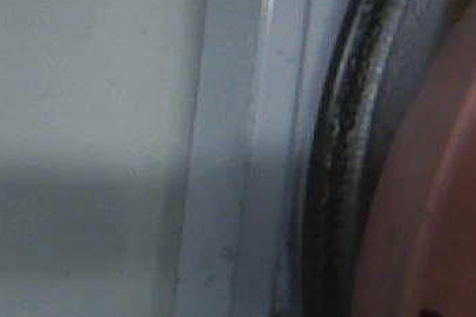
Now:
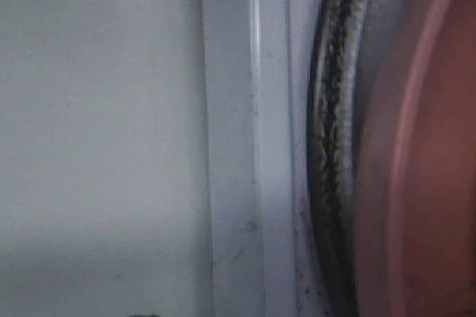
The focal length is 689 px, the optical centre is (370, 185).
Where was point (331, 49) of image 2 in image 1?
[352, 63]
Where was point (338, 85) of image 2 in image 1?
[355, 107]
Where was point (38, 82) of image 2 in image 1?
[3, 40]
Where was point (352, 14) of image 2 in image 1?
[382, 24]
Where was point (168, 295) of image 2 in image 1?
[123, 300]
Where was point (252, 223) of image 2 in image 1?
[228, 250]
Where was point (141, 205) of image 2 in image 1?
[106, 196]
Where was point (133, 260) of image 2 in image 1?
[88, 257]
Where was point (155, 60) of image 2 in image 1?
[146, 32]
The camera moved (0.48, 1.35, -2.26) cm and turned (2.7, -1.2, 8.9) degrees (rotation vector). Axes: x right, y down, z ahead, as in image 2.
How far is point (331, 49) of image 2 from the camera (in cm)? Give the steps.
Same point in image 1: (352, 63)
Lens distortion: small
With the camera's turn undone = (352, 63) rotated by (-2.7, 1.2, -8.9) degrees = (350, 99)
Parallax in y = 99 - 49 = 50 px
Pixels from centre = 99 - 185 = -86 px
Depth = (focal length * move down - pixels from centre * move ahead) / parallax = (689 * 1.35 - (-86) * (-2.26)) / 50 = (930.15 - 194.36) / 50 = 735.79 / 50 = 14.7 cm
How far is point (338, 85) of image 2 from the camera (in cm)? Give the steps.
Same point in image 1: (355, 107)
Lens distortion: small
With the camera's turn undone = (355, 107) rotated by (-2.7, 1.2, -8.9) degrees = (360, 142)
Parallax in y = 142 - 85 = 57 px
Pixels from centre = 142 - 185 = -43 px
Depth = (focal length * move down - pixels from centre * move ahead) / parallax = (689 * 1.35 - (-43) * (-2.26)) / 57 = (930.15 - 97.18) / 57 = 832.97 / 57 = 14.6 cm
